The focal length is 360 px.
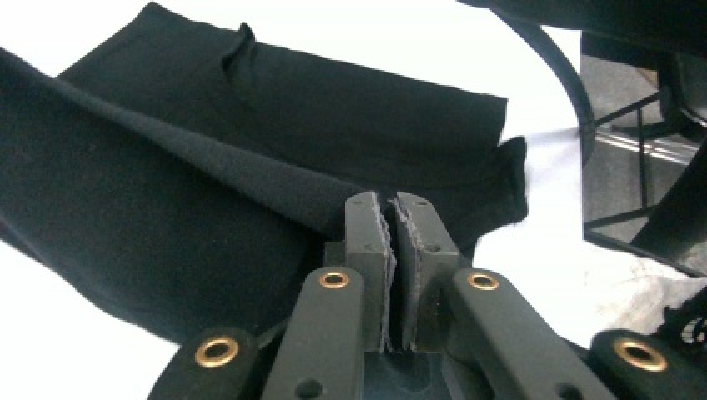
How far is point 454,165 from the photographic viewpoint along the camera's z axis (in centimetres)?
23.9

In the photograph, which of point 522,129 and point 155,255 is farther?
point 522,129

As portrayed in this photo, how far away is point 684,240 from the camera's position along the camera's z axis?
16.65 inches

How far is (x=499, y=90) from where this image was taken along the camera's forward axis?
0.293 metres

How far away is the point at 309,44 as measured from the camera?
316 mm

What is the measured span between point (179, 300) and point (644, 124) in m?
1.450

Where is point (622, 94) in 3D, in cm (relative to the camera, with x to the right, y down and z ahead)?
(96.6, -38.1, 128.7)

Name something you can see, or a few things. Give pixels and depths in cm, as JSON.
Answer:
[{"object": "cloth", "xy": [252, 109], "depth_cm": 26.1}]

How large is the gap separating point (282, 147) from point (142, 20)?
18.6 cm

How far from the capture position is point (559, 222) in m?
0.223

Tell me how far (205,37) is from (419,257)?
303mm

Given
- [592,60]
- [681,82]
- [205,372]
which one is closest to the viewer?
[205,372]

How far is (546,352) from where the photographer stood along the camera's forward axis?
0.177 ft

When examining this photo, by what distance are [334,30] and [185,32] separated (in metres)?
0.128

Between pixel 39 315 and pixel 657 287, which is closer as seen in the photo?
pixel 39 315

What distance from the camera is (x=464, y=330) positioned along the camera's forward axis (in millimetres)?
66

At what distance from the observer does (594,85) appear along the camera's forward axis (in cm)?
130.2

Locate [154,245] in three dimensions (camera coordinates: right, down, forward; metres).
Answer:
(-0.094, 0.021, 0.169)
